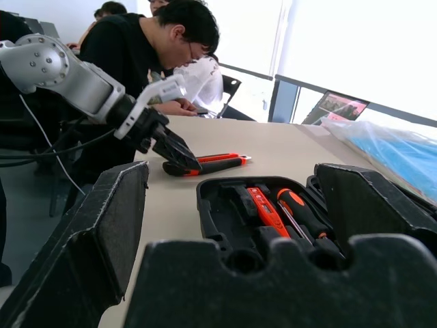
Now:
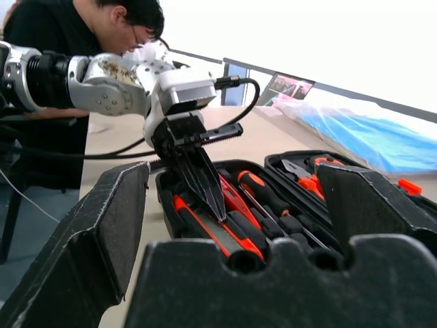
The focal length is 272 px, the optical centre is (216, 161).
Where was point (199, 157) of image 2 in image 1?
moved
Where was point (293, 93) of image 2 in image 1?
[345, 114]
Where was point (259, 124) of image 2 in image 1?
[305, 142]
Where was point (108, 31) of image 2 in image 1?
[166, 47]
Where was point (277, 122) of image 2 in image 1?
[324, 142]
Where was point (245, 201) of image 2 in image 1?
[282, 218]
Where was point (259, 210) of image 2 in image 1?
[295, 229]
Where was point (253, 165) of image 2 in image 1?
[295, 183]
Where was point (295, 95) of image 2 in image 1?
[347, 115]
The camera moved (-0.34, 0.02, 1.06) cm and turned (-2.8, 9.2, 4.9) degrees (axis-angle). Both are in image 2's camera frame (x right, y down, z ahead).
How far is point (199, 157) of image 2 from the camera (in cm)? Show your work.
In image 1: it moved, so can't triangulate
Depth by eye ≈ 26.8 cm
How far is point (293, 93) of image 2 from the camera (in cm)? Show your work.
In image 1: (345, 114)
Lens distortion: small
Corrected for the turn = (345, 114) rotated by (2.8, -9.2, -4.9) degrees = (291, 95)
Disparity in x = 291 − 293 = -2 px, too small to triangulate
Depth by eye ≈ 104.3 cm
